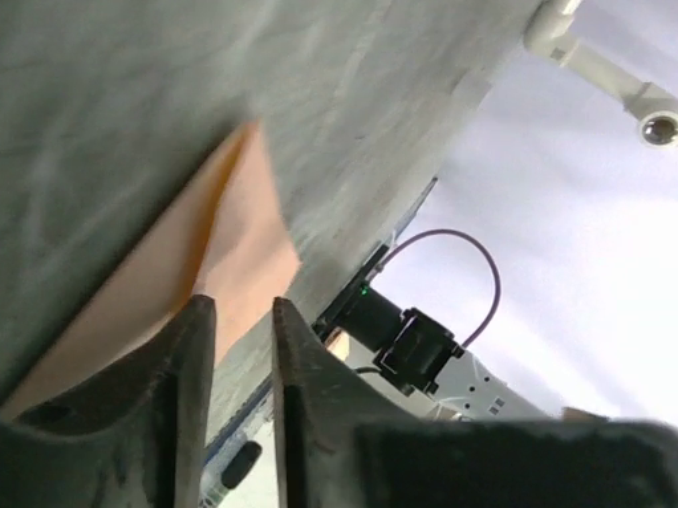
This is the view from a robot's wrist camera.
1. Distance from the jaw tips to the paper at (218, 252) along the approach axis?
Approx. 0.4in.
